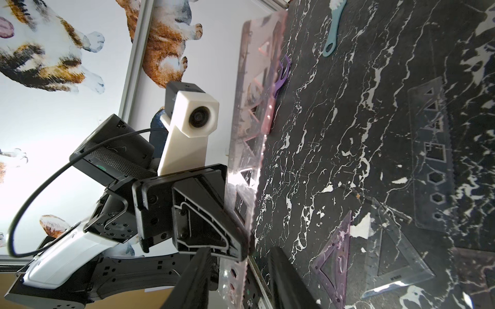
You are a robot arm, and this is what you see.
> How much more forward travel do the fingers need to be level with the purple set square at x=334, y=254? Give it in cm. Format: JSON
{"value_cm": 11.2}
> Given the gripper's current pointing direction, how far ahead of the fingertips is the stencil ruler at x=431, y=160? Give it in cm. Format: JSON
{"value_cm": 10.9}
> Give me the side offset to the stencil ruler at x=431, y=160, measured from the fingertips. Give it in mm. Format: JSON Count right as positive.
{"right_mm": 210}
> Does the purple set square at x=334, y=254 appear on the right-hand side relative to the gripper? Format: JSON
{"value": true}
